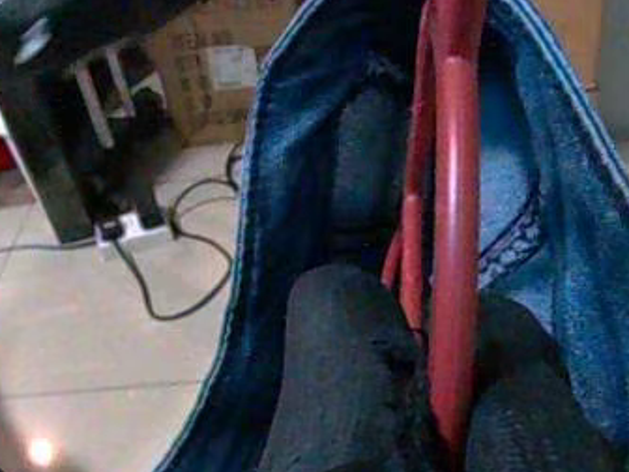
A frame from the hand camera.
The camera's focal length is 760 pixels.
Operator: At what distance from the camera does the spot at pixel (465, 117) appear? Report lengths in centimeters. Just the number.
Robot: 7.1
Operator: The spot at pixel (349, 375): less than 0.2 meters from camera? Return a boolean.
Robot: True
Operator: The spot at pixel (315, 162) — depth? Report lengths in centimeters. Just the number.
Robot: 16.9
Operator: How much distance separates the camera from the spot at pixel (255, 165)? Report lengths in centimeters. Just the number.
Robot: 16.9
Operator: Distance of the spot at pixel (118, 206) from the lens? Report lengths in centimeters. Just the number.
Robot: 143.8
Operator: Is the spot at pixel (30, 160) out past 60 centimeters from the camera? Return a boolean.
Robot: True
